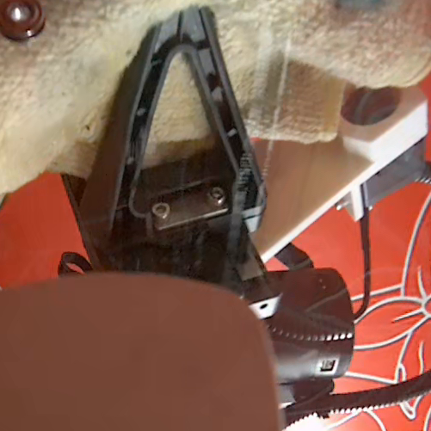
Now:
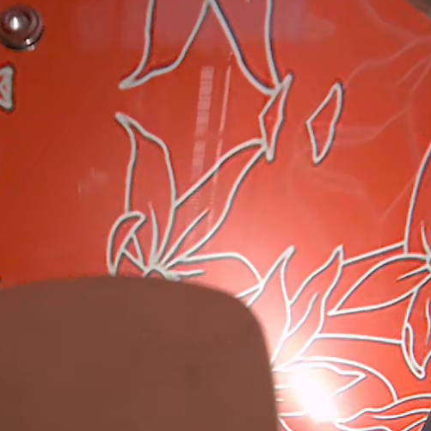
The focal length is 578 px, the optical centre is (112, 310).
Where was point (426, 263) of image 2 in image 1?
[421, 307]
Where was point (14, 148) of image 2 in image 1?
hidden
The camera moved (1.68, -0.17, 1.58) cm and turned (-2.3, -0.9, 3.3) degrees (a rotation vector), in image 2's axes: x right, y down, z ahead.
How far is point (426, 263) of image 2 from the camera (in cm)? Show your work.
Match in image 1: (421, 307)
Lens distortion: small
Corrected for the turn = (421, 307) rotated by (2.3, 0.9, -3.3) degrees = (432, 265)
Shift in x = 432 - 426 = 6 px, too small to triangulate
Estimated depth: about 73.7 cm
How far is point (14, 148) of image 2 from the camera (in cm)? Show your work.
Match in image 1: hidden, so can't triangulate
Estimated depth: about 64.0 cm
